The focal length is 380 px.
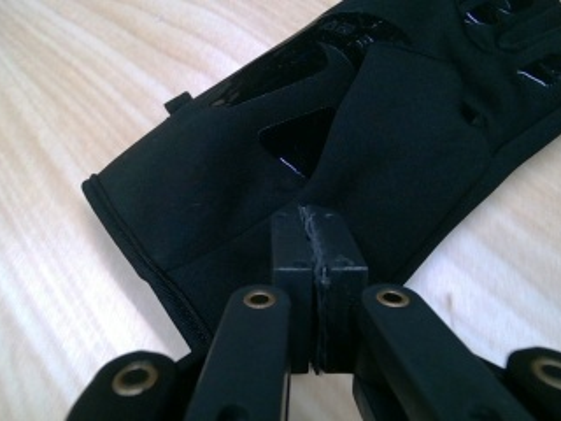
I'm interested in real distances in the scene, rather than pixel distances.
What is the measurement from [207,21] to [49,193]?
0.100 metres

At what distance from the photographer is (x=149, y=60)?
0.161 metres

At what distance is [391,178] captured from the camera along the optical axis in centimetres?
11.1

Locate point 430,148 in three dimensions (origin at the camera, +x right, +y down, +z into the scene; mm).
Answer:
(45, -19, 115)

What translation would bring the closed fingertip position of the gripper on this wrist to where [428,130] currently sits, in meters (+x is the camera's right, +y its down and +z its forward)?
(0.040, -0.031, 0.006)

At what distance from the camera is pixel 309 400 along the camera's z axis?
10.5 centimetres

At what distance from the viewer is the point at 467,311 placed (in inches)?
4.48

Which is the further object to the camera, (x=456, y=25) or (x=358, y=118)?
(x=456, y=25)

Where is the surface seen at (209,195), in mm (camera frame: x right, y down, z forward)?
(-20, -4, 108)

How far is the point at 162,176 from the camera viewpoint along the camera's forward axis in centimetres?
11.2

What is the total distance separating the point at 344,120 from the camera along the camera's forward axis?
120 millimetres

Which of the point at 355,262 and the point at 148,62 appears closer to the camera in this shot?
the point at 355,262

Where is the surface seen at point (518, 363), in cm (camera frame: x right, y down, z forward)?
(3.5, 2.2, 5.6)

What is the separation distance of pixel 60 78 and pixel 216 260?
11.9 centimetres

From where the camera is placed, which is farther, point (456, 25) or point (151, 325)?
point (456, 25)

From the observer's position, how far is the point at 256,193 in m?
0.113

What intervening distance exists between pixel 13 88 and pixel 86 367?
12.2 cm

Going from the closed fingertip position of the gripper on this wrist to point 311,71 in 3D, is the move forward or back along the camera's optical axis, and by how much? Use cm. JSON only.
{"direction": "forward", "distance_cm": 1.8}

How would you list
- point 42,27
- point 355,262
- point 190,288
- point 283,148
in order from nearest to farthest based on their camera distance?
point 355,262, point 190,288, point 283,148, point 42,27

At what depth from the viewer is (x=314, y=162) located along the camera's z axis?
119 mm

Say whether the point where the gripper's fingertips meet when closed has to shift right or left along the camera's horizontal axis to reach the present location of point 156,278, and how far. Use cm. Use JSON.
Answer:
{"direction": "left", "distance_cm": 3.8}

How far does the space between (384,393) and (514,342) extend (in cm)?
6.7

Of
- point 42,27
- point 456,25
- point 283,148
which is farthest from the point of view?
point 42,27

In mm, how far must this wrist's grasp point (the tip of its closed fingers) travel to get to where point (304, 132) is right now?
32

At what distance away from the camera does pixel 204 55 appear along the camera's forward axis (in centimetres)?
16.1

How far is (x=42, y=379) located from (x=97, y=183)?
0.060m

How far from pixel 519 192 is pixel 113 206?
5.05 inches
